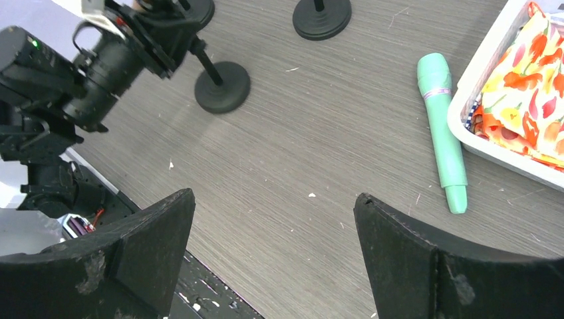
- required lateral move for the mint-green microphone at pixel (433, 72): right
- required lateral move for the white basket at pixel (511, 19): right
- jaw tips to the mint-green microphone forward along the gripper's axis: 28.2 cm
